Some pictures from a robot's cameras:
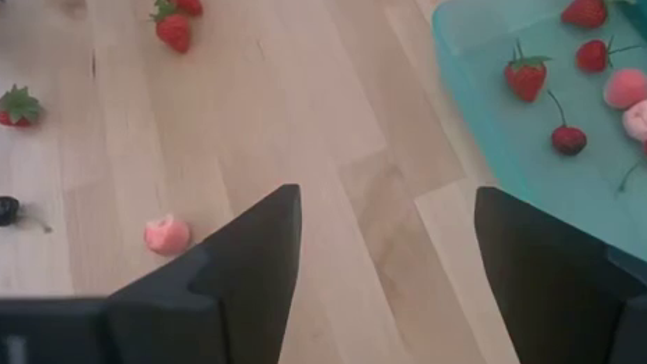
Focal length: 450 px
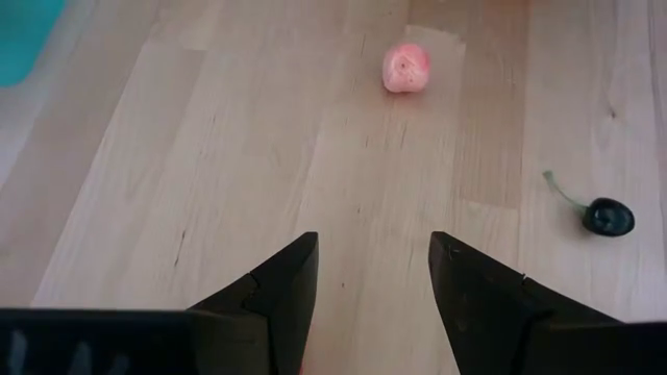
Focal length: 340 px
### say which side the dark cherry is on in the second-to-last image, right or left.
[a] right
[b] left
b

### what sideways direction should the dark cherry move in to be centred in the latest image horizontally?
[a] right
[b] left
b

